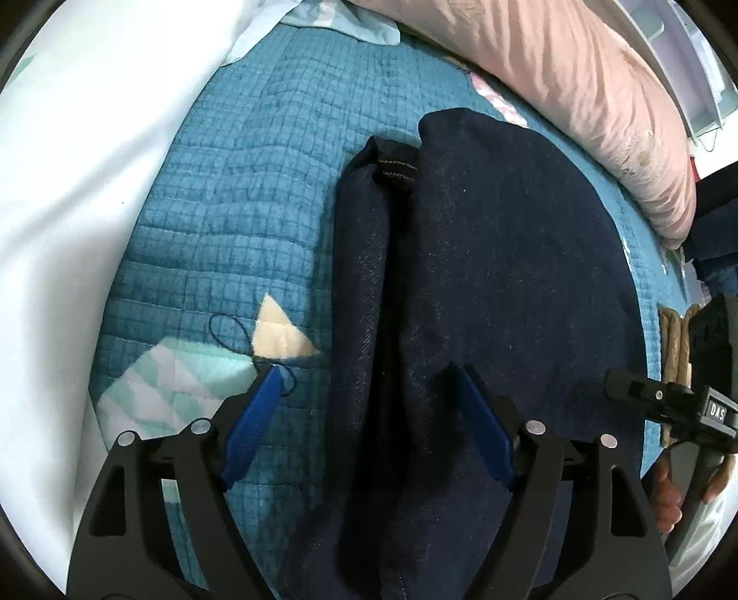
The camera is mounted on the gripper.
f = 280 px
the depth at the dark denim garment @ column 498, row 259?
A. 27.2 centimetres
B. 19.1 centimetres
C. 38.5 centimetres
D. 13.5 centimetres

D

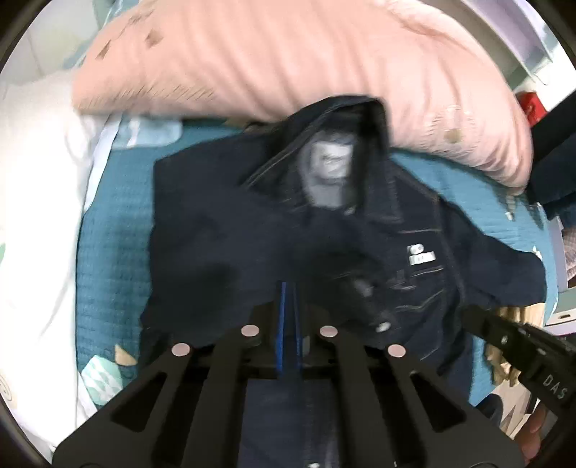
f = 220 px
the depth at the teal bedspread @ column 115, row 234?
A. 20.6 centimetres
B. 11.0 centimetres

A

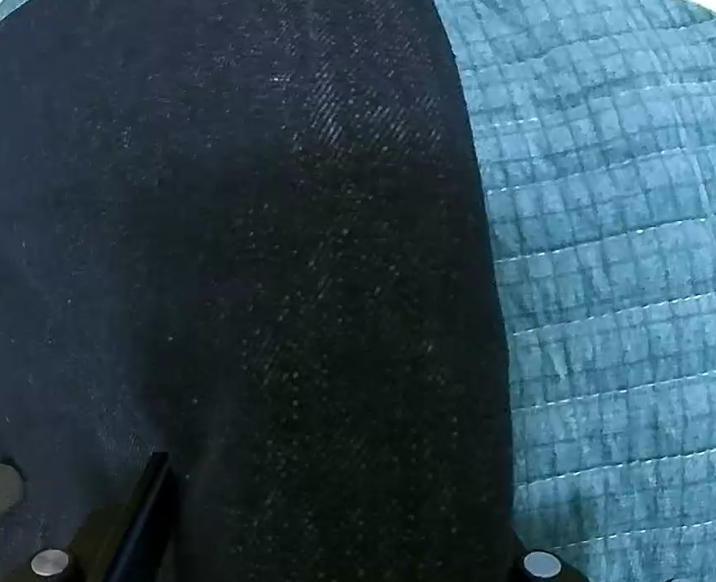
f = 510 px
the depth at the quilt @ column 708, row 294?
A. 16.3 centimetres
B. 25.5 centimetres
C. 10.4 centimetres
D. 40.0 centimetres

C

